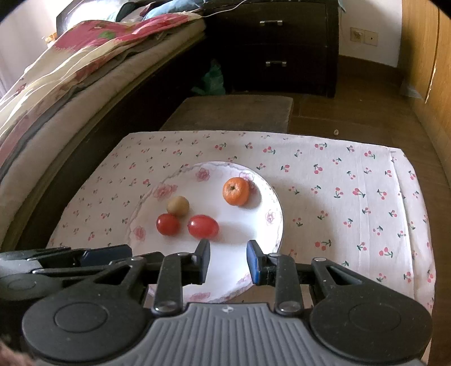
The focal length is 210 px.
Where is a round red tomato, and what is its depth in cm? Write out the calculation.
Pixel: (168, 224)
Opposite edges: (168, 213), (168, 236)
Size in the image = 236 - 213 = 23 px
Actual size ≈ 2.8 cm
Distance from the camera = focal length · actual size / size in the image = 210 · 2.8 / 23 = 25.6 cm
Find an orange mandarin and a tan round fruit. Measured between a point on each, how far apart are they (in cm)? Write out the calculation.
Orange mandarin: at (236, 191), depth ≈ 24.5 cm
Tan round fruit: at (178, 206), depth ≈ 25.6 cm
Difference in the image plane ≈ 7.4 cm
Depth difference = 25.6 - 24.5 = 1.1 cm
Total distance = √(difference in the image plane² + depth difference²) = √(7.4² + 1.1²) = 7.5 cm
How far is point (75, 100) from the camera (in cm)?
32.5
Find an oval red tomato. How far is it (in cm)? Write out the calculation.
Pixel: (203, 226)
Opposite edges: (187, 227), (219, 227)
Size in the image = 219 - 187 = 32 px
Actual size ≈ 3.5 cm
Distance from the camera = focal length · actual size / size in the image = 210 · 3.5 / 32 = 23.0 cm
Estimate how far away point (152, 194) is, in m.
0.274
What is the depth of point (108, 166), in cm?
38.5
